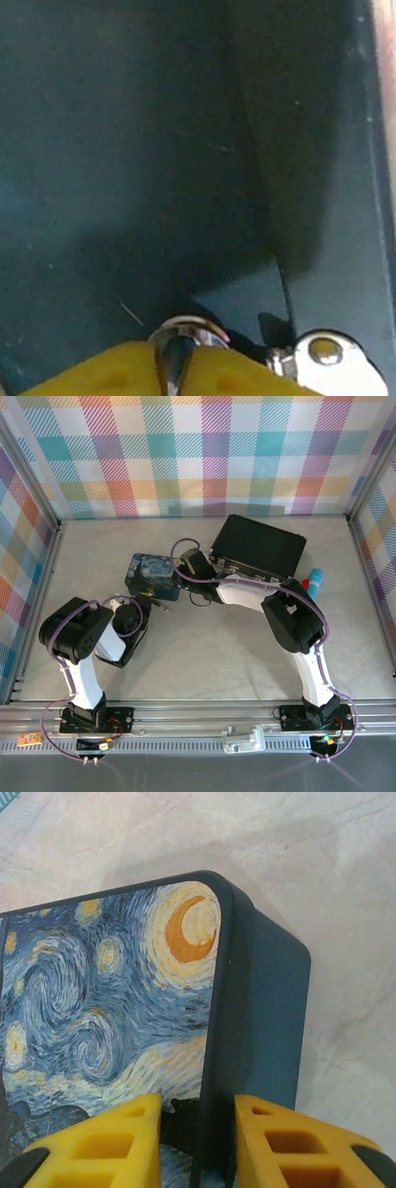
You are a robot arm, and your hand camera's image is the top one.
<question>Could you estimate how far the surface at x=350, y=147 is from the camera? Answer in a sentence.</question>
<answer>The surface at x=350, y=147 has a depth from the camera of 79 millimetres.</answer>
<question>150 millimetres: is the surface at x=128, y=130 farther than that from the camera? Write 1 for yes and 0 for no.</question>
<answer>0</answer>
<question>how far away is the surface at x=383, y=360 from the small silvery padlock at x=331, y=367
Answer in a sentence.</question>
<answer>The small silvery padlock at x=331, y=367 and the surface at x=383, y=360 sit about 7 millimetres from each other.</answer>
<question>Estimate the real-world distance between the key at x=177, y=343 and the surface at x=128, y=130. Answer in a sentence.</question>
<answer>Taking depth into account, the key at x=177, y=343 and the surface at x=128, y=130 are 30 millimetres apart.</answer>
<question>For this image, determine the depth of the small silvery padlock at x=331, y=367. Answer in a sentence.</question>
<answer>From where the picture was taken, the small silvery padlock at x=331, y=367 is about 97 millimetres away.</answer>
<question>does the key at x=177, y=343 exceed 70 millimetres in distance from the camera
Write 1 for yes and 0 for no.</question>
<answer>1</answer>
